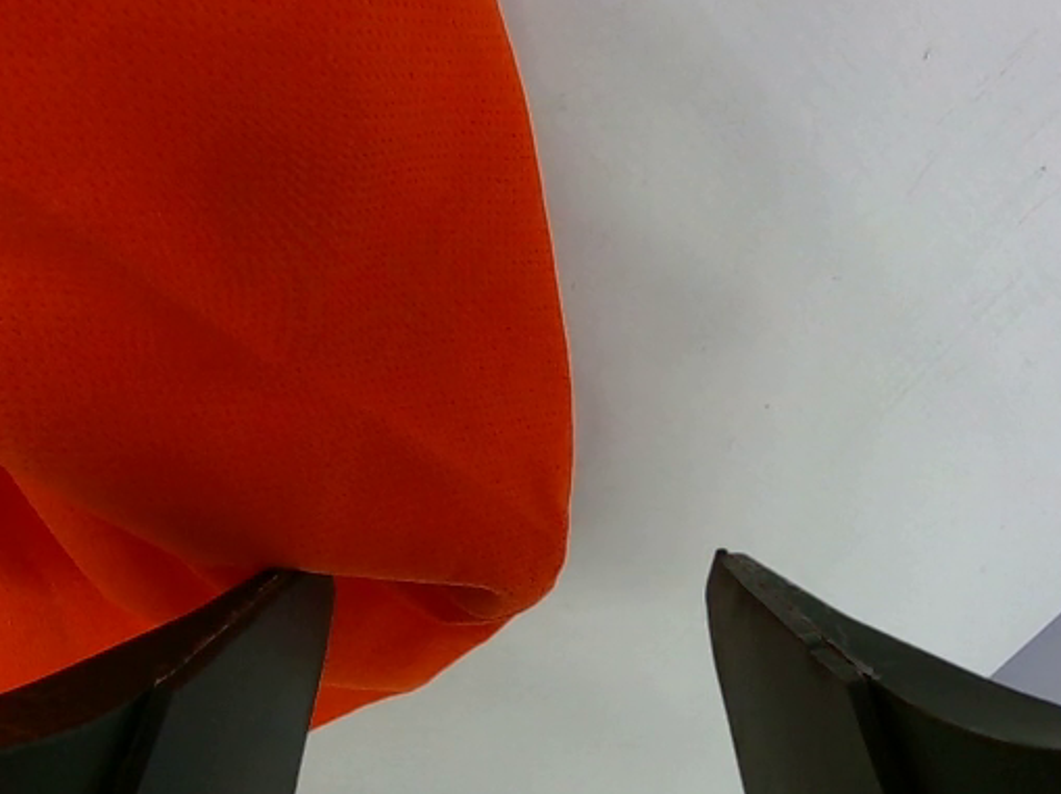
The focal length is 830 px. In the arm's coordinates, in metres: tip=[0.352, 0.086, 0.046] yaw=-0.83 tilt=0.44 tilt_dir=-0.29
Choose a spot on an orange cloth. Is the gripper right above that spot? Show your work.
Orange cloth: pixel (209, 317)
Spot straight below the gripper: (482, 513)
Error right in the image: about -0.040 m
Error up in the image: about 0.048 m
Image right, in the arm's axes = (cos(yaw), sin(yaw)) = (cos(-0.83), sin(-0.83)) = (0.675, -0.738)
Image up, in the arm's axes = (-sin(yaw), cos(yaw)) = (0.738, 0.675)
Move = error right * image right + error up * image up = -0.040 * (0.675, -0.738) + 0.048 * (0.738, 0.675) = (0.008, 0.062) m
Goal = tip + move = (0.352, 0.086) + (0.008, 0.062) = (0.360, 0.148) m
Distance to move = sqrt(0.008^2 + 0.062^2) = 0.063 m
Lined up (within 0.02 m)? 0.063 >= 0.02, so no
